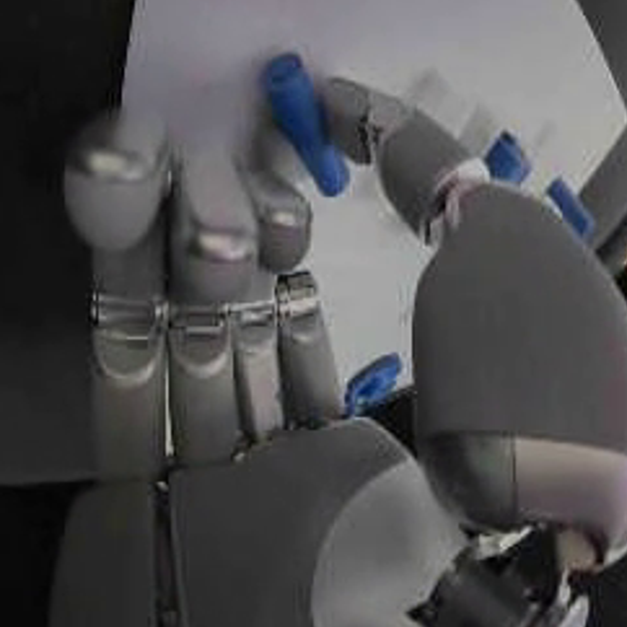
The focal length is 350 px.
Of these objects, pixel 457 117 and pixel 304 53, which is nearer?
pixel 304 53

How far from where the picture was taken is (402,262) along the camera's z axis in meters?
0.228

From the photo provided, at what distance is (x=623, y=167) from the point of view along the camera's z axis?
0.308m

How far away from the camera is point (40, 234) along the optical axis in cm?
11.7

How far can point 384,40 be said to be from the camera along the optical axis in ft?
0.353

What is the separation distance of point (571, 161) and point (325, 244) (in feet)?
0.733

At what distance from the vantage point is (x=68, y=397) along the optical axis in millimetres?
197

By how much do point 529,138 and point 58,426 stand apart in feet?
1.179

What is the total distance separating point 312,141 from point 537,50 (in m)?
0.130

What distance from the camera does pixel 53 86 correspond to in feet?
0.271

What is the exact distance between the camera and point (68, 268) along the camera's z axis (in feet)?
0.434

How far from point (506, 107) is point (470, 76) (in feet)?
0.133

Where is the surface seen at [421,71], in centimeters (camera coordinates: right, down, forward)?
(4.4, -7.8, 12.2)

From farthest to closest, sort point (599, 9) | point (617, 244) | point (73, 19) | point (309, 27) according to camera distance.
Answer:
1. point (617, 244)
2. point (599, 9)
3. point (309, 27)
4. point (73, 19)

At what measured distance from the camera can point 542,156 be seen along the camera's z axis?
20.2cm

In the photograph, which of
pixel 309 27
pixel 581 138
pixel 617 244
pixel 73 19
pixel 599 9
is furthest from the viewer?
pixel 617 244

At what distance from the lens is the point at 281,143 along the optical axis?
127mm

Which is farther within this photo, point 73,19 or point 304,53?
point 304,53

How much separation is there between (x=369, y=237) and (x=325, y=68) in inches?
3.73

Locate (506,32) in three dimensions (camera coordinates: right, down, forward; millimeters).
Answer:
(88, -99, 119)

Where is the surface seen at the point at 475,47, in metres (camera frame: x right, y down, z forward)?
(0.070, -0.090, 0.121)

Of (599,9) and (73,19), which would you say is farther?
(599,9)

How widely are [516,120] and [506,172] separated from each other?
4.9 centimetres
